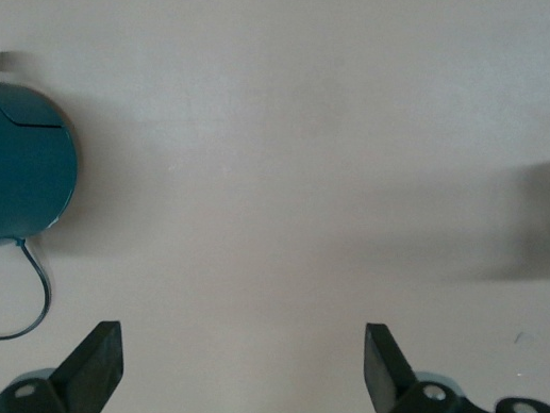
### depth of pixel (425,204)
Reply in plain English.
From the viewpoint of this photo, pixel (425,204) is 59.3 centimetres away.

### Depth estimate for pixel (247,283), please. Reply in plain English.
The camera is separated from pixel (247,283) by 62.6 centimetres.

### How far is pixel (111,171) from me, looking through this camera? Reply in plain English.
Measured from the camera, pixel (111,171) is 61.0 centimetres away.

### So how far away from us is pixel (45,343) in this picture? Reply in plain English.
Measured from the camera, pixel (45,343) is 66.0 centimetres away.

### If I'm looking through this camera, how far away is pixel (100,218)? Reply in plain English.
From the viewpoint of this photo, pixel (100,218) is 62.2 centimetres away.

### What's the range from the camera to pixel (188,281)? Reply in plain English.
The camera sees pixel (188,281) at a depth of 63.0 centimetres.

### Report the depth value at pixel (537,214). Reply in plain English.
Pixel (537,214) appears at a camera distance of 58.7 centimetres.

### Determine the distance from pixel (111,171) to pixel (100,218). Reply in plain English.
Pixel (111,171) and pixel (100,218) are 7.4 centimetres apart.

